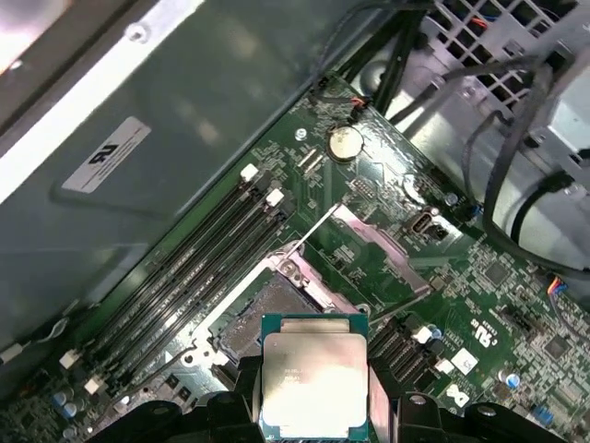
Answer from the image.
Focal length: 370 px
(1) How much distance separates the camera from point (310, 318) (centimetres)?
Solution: Approximately 15.7 cm
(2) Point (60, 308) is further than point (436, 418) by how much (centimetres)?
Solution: Approximately 8.9 cm
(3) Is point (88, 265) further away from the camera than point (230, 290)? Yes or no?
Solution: No
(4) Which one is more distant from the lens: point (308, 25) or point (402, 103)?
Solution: Point (402, 103)
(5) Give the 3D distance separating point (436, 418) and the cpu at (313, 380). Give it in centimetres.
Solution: Approximately 6.0 cm
